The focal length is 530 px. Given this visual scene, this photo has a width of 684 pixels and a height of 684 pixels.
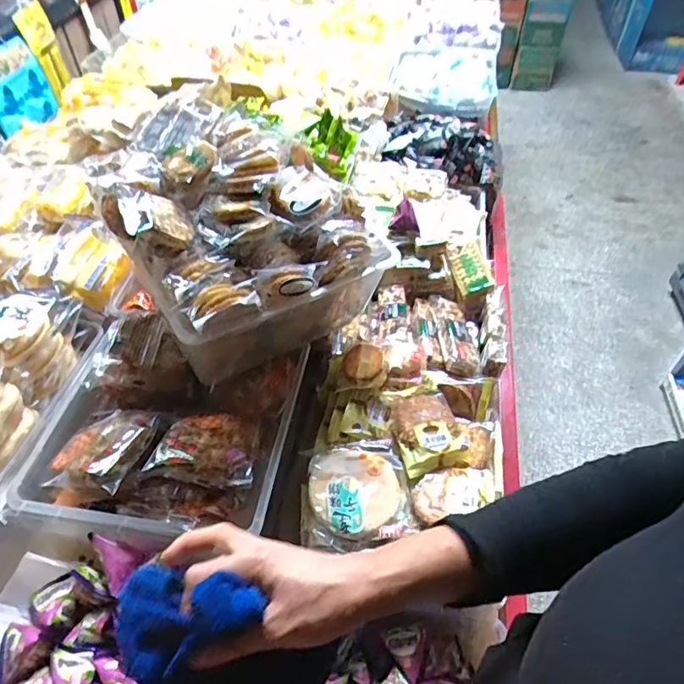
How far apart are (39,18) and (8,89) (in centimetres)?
43.4

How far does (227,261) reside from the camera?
564 millimetres

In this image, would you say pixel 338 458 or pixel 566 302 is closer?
pixel 338 458

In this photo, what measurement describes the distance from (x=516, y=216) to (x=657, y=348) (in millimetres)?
818

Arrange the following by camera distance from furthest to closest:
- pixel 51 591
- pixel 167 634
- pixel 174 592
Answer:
1. pixel 51 591
2. pixel 174 592
3. pixel 167 634

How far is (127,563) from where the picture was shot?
1.849 feet

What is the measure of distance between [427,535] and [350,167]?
82.4 centimetres

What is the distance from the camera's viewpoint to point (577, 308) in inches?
77.71

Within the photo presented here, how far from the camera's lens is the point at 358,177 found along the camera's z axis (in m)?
1.072

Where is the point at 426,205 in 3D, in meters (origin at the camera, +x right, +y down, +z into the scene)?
(0.159, -0.259, 0.998)

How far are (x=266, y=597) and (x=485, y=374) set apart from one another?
1.699 feet

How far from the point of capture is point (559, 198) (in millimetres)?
2480

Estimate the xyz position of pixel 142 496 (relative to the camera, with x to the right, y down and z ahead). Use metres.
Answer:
(-0.233, 0.180, 0.615)

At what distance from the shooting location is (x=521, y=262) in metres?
2.175

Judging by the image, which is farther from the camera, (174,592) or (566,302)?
(566,302)

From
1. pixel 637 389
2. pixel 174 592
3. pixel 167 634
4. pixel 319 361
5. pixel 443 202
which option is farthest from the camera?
pixel 637 389

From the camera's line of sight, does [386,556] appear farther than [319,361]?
No

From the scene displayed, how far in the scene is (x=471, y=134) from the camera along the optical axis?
50.51 inches

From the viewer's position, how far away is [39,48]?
89.91 inches

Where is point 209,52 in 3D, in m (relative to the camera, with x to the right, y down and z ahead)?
(-0.387, -0.844, 1.540)

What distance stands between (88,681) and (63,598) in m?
0.089

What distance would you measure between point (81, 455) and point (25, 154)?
2.547 ft

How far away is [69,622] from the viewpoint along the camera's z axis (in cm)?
56.5
